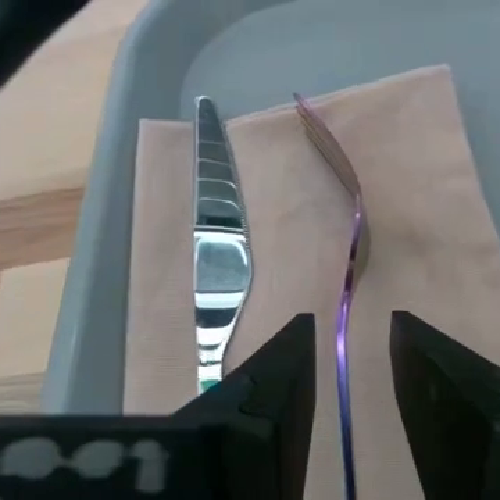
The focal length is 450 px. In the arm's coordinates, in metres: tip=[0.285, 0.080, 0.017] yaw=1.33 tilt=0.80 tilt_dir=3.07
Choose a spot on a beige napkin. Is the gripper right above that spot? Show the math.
Beige napkin: at (424, 182)
Spot straight below the gripper: (364, 354)
Gap right in the picture ≈ 0.023 m
Gap up in the picture ≈ 0.055 m
Picture right, in the arm's axes = (cos(yaw), sin(yaw)) = (cos(1.33), sin(1.33)) = (0.238, 0.971)
Picture up, in the arm's axes = (-sin(yaw), cos(yaw)) = (-0.971, 0.238)
Move = gap right · picture right + gap up · picture up = 0.023 · (0.238, 0.971) + 0.055 · (-0.971, 0.238) = (-0.048, 0.035) m
Target = tip + move = (0.285, 0.080) + (-0.048, 0.035) = (0.237, 0.115) m
Distance to move = √((-0.048)² + 0.035²) = 0.059 m
Lined up (within 0.02 m)? 0.059 ≥ 0.02, so no
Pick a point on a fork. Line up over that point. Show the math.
Fork: at (342, 339)
Spot straight below the gripper: (364, 354)
Gap right in the picture ≈ -0.006 m
Gap up in the picture ≈ 0.005 m
Picture right, in the arm's axes = (cos(yaw), sin(yaw)) = (cos(1.33), sin(1.33)) = (0.238, 0.971)
Picture up, in the arm's axes = (-sin(yaw), cos(yaw)) = (-0.971, 0.238)
Move = gap right · picture right + gap up · picture up = -0.006 · (0.238, 0.971) + 0.005 · (-0.971, 0.238) = (-0.006, -0.005) m
Target = tip + move = (0.285, 0.080) + (-0.006, -0.005) = (0.279, 0.075) m
Distance to move = √((-0.006)² + (-0.005)²) = 0.008 m
Lined up before moving (within 0.02 m)? 0.008 < 0.02, so yes
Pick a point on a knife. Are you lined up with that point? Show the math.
Knife: at (217, 236)
Spot straight below the gripper: (364, 354)
Gap right in the picture ≈ -0.048 m
Gap up in the picture ≈ 0.042 m
Picture right, in the arm's axes = (cos(yaw), sin(yaw)) = (cos(1.33), sin(1.33)) = (0.238, 0.971)
Picture up, in the arm's axes = (-sin(yaw), cos(yaw)) = (-0.971, 0.238)
Move = gap right · picture right + gap up · picture up = -0.048 · (0.238, 0.971) + 0.042 · (-0.971, 0.238) = (-0.052, -0.037) m
Target = tip + move = (0.285, 0.080) + (-0.052, -0.037) = (0.233, 0.043) m
Distance to move = √((-0.052)² + (-0.037)²) = 0.064 m
Lined up (within 0.02 m)? 0.064 ≥ 0.02, so no
